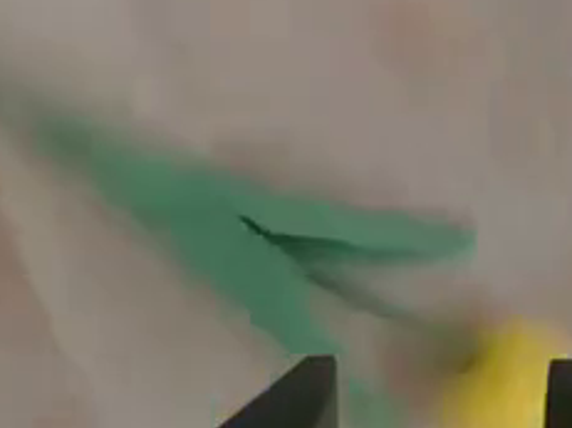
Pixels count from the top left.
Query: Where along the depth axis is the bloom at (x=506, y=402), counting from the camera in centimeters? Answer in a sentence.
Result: The depth is 22.1 cm.
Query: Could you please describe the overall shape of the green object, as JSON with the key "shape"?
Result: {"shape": "long and narrow, splitting into branches"}
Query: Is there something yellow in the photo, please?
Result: Yes, there is.
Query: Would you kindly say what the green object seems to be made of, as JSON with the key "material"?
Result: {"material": "plastic or fabric, like an artificial plant"}
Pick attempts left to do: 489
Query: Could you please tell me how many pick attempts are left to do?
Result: 489 pick attempts
